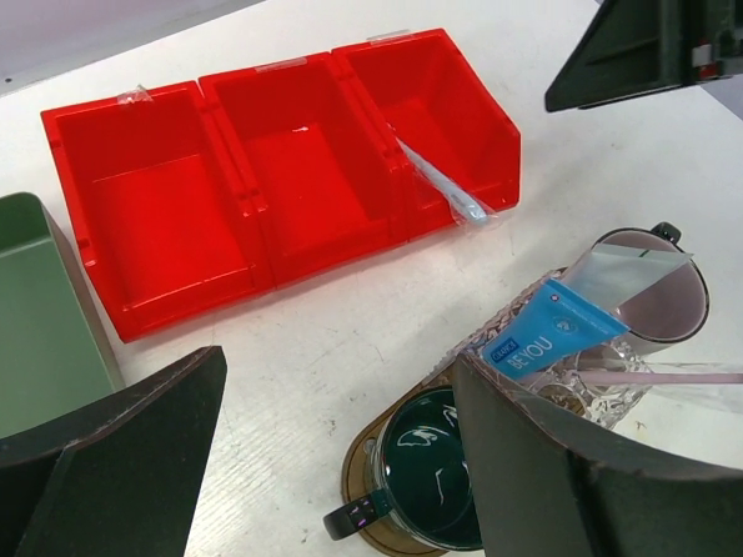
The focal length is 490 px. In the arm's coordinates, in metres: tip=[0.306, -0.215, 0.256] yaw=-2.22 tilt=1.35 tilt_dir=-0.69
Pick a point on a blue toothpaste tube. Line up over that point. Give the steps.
Blue toothpaste tube: pixel (560, 324)
Where the gripper would land: (301, 470)
Error right in the image ≈ 0.127 m
Error up in the image ≈ 0.056 m
Image right, in the arm's axes = (cos(yaw), sin(yaw)) = (cos(-2.22), sin(-2.22)) = (-0.605, -0.797)
Image up, in the arm's axes = (-sin(yaw), cos(yaw)) = (0.797, -0.605)
Move = error right * image right + error up * image up = 0.127 * (-0.605, -0.797) + 0.056 * (0.797, -0.605) = (-0.032, -0.135) m
New position = tip + move = (0.306, -0.215) + (-0.032, -0.135) = (0.274, -0.350) m
Distance to move = sqrt((-0.032)^2 + (-0.135)^2) = 0.139 m
Lined up before the move (within 0.02 m)? 0.139 >= 0.02, so no
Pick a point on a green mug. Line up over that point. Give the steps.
Green mug: pixel (418, 477)
Where the gripper would land: (301, 470)
Error right in the image ≈ 0.082 m
Error up in the image ≈ -0.007 m
Image right, in the arm's axes = (cos(yaw), sin(yaw)) = (cos(-2.22), sin(-2.22)) = (-0.605, -0.797)
Image up, in the arm's axes = (-sin(yaw), cos(yaw)) = (0.797, -0.605)
Move = error right * image right + error up * image up = 0.082 * (-0.605, -0.797) + (-0.007) * (0.797, -0.605) = (-0.055, -0.061) m
New position = tip + move = (0.306, -0.215) + (-0.055, -0.061) = (0.251, -0.276) m
Distance to move = sqrt((-0.055)^2 + (-0.061)^2) = 0.082 m
Lined up before the move (within 0.02 m)? 0.082 >= 0.02, so no
